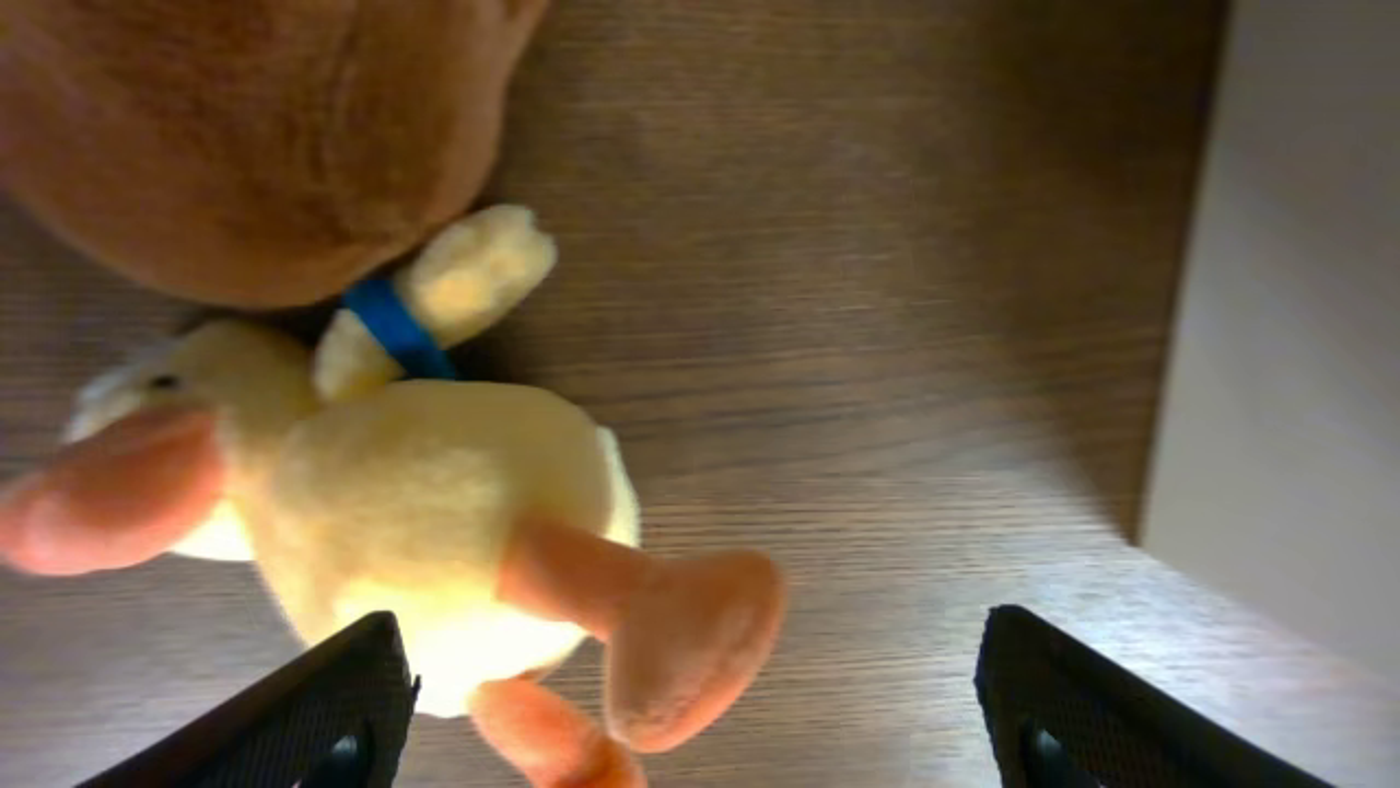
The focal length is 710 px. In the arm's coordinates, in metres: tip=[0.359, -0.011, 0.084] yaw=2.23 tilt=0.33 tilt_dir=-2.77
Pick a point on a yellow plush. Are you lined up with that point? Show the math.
Yellow plush: pixel (421, 500)
Where the gripper would land: (691, 626)
Gap right in the picture ≈ -0.042 m
Gap up in the picture ≈ 0.014 m
Picture right, in the arm's axes = (cos(yaw), sin(yaw)) = (cos(2.23), sin(2.23)) = (-0.612, 0.790)
Picture up, in the arm's axes = (-sin(yaw), cos(yaw)) = (-0.790, -0.612)
Move = gap right · picture right + gap up · picture up = -0.042 · (-0.612, 0.790) + 0.014 · (-0.790, -0.612) = (0.015, -0.042) m
Target = tip + move = (0.359, -0.011) + (0.015, -0.042) = (0.374, -0.053) m
Distance to move = √(0.015² + (-0.042)²) = 0.045 m
Lined up (within 0.02 m)? 0.045 ≥ 0.02, so no
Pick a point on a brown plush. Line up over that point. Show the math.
Brown plush: pixel (250, 138)
Where the gripper would land: (691, 626)
Gap right in the picture ≈ -0.063 m
Gap up in the picture ≈ 0.069 m
Picture right, in the arm's axes = (cos(yaw), sin(yaw)) = (cos(2.23), sin(2.23)) = (-0.612, 0.790)
Picture up, in the arm's axes = (-sin(yaw), cos(yaw)) = (-0.790, -0.612)
Move = gap right · picture right + gap up · picture up = -0.063 · (-0.612, 0.790) + 0.069 · (-0.790, -0.612) = (-0.016, -0.092) m
Target = tip + move = (0.359, -0.011) + (-0.016, -0.092) = (0.343, -0.103) m
Distance to move = √((-0.016)² + (-0.092)²) = 0.093 m
Lined up to begin with (within 0.02 m)? 0.093 ≥ 0.02, so no
